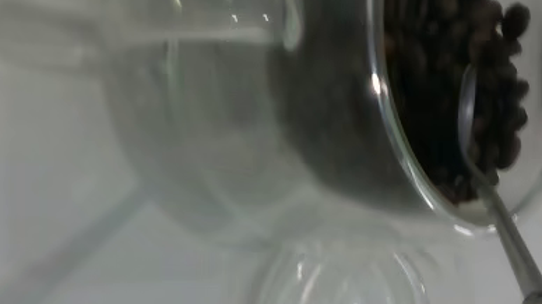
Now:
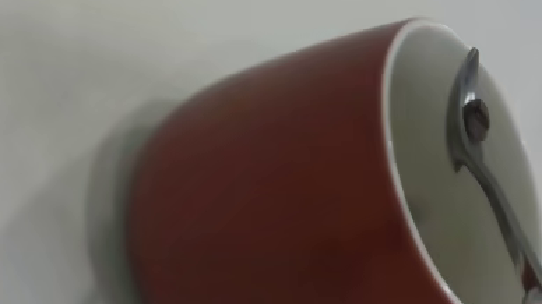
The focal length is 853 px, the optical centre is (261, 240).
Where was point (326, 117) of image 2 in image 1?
out of view
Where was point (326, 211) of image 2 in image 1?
out of view
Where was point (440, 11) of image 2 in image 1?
out of view
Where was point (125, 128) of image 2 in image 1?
out of view
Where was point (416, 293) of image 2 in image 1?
out of view
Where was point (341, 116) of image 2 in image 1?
out of view
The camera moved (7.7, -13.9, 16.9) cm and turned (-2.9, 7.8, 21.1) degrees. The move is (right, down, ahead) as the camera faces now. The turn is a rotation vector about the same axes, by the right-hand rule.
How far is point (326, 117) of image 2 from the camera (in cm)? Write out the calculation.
In image 1: out of view, so can't triangulate
Estimated depth ≈ 18.8 cm
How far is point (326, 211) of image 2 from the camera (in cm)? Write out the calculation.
In image 1: out of view, so can't triangulate
Estimated depth ≈ 18.6 cm
